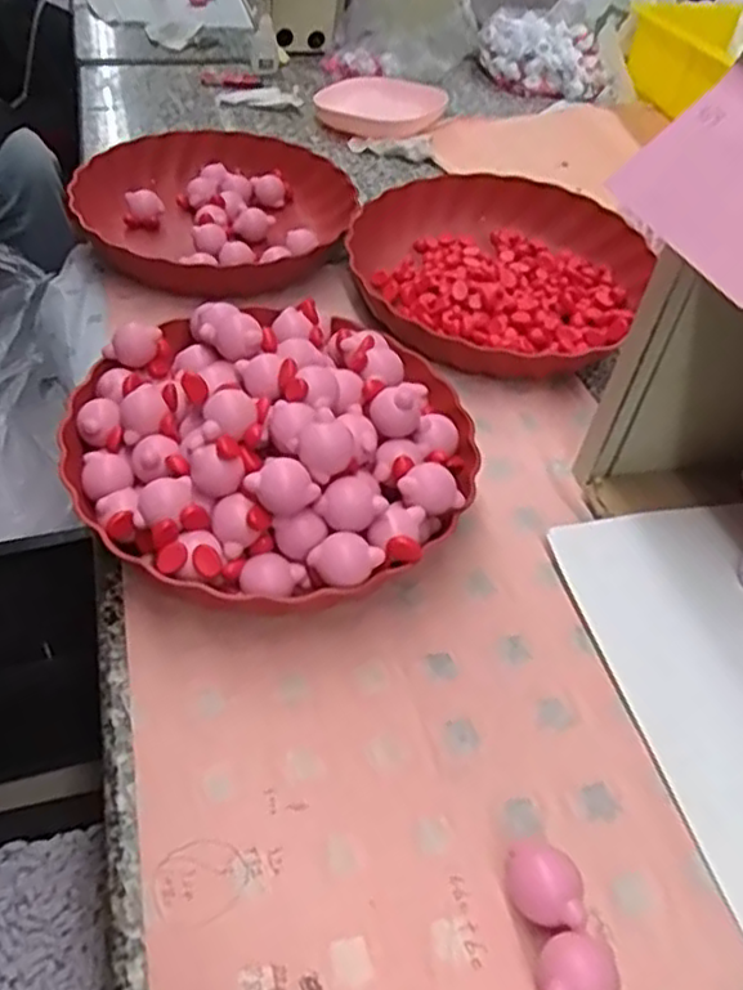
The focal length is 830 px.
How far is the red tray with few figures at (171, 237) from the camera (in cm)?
74.0
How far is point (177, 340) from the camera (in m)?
0.454
